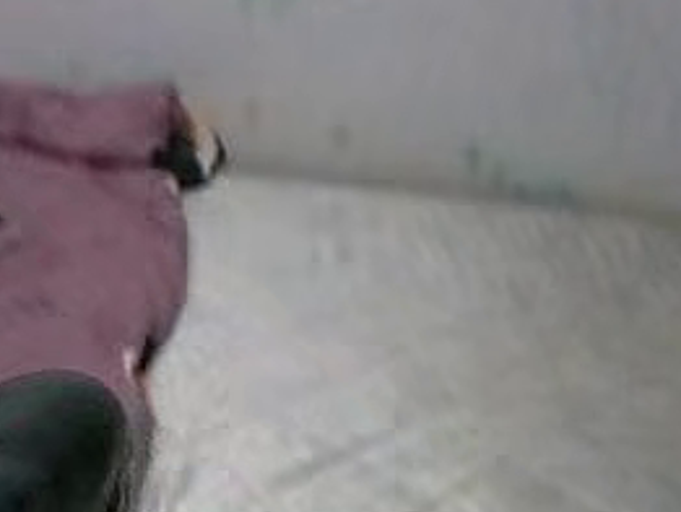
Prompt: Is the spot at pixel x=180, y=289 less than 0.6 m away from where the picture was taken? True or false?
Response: False

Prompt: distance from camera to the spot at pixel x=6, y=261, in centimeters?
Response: 103.8 cm

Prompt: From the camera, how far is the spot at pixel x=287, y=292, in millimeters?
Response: 1121 mm

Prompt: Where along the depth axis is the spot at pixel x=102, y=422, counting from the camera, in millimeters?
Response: 96 mm

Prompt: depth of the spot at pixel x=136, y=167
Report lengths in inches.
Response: 50.1 in

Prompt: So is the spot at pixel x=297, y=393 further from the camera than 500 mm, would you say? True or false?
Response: True

